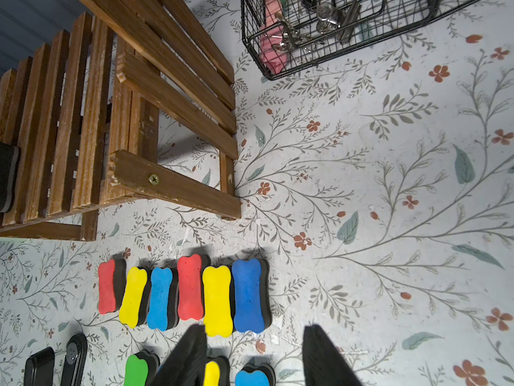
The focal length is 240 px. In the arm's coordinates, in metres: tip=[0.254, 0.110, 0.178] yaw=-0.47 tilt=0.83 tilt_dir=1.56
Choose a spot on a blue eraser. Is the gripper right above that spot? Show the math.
Blue eraser: at (251, 317)
Spot straight below the gripper: (330, 295)
Error right in the image ≈ -0.077 m
Error up in the image ≈ -0.022 m
Image right, in the arm's axes = (cos(yaw), sin(yaw)) = (cos(-0.47), sin(-0.47)) = (0.892, -0.453)
Image up, in the arm's axes = (-sin(yaw), cos(yaw)) = (0.453, 0.892)
Move = error right × image right + error up × image up = -0.077 × (0.892, -0.453) + (-0.022) × (0.453, 0.892) = (-0.079, 0.015) m
Goal = tip + move = (0.254, 0.110) + (-0.079, 0.015) = (0.175, 0.125) m
Distance to move = √((-0.079)² + 0.015²) = 0.080 m
Lined up (within 0.02 m)? 0.080 ≥ 0.02, so no
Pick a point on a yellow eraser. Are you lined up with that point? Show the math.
Yellow eraser: at (215, 276)
Spot straight below the gripper: (330, 295)
Error right in the image ≈ -0.125 m
Error up in the image ≈ 0.015 m
Image right, in the arm's axes = (cos(yaw), sin(yaw)) = (cos(-0.47), sin(-0.47)) = (0.892, -0.453)
Image up, in the arm's axes = (-sin(yaw), cos(yaw)) = (0.453, 0.892)
Move = error right × image right + error up × image up = -0.125 × (0.892, -0.453) + 0.015 × (0.453, 0.892) = (-0.105, 0.070) m
Goal = tip + move = (0.254, 0.110) + (-0.105, 0.070) = (0.149, 0.180) m
Distance to move = √((-0.105)² + 0.070²) = 0.126 m
Lined up (within 0.02 m)? 0.126 ≥ 0.02, so no
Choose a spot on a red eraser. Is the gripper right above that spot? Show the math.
Red eraser: at (111, 270)
Spot straight below the gripper: (330, 295)
Error right in the image ≈ -0.310 m
Error up in the image ≈ 0.019 m
Image right, in the arm's axes = (cos(yaw), sin(yaw)) = (cos(-0.47), sin(-0.47)) = (0.892, -0.453)
Image up, in the arm's axes = (-sin(yaw), cos(yaw)) = (0.453, 0.892)
Move = error right × image right + error up × image up = -0.310 × (0.892, -0.453) + 0.019 × (0.453, 0.892) = (-0.268, 0.157) m
Goal = tip + move = (0.254, 0.110) + (-0.268, 0.157) = (-0.014, 0.267) m
Distance to move = √((-0.268)² + 0.157²) = 0.311 m
Lined up (within 0.02 m)? 0.311 ≥ 0.02, so no
